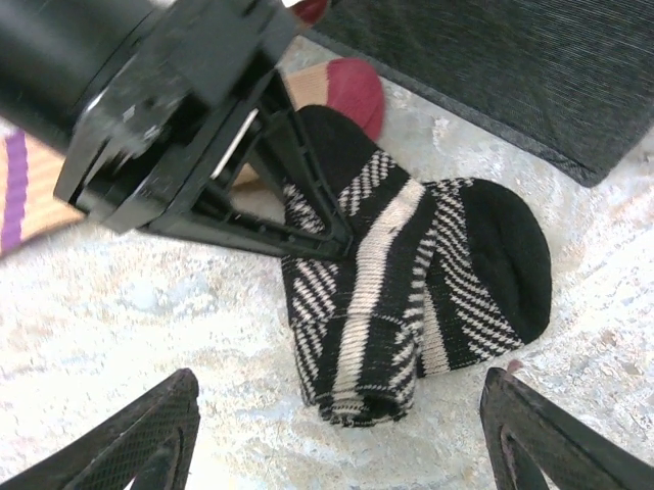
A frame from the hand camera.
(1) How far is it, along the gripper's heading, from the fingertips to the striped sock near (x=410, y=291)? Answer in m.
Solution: around 0.056 meters
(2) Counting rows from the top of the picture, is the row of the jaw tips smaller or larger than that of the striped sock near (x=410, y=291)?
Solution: larger
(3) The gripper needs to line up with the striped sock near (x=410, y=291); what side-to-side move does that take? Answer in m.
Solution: right by 0.027 meters
